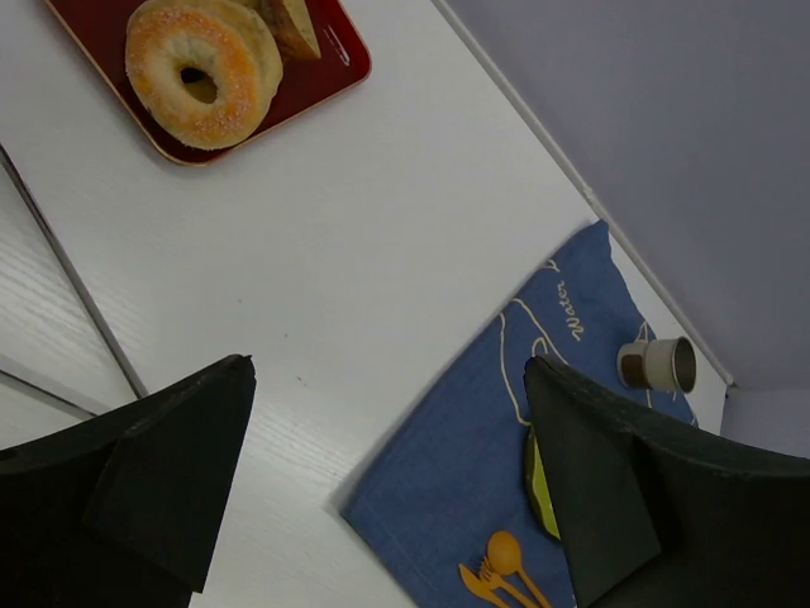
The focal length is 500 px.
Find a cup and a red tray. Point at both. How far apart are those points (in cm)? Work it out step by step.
Cup: at (660, 364), depth ~ 65.9 cm
Red tray: at (94, 22), depth ~ 35.3 cm
Difference across the image ~ 62.8 cm
Depth difference = 65.9 - 35.3 = 30.6 cm
Total distance = sqrt(difference across the image**2 + depth difference**2) = sqrt(62.8**2 + 30.6**2) = 69.9 cm
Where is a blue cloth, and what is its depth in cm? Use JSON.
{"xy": [443, 487], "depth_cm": 48.6}
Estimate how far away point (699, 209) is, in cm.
69.4
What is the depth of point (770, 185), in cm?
62.2
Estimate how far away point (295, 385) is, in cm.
41.6
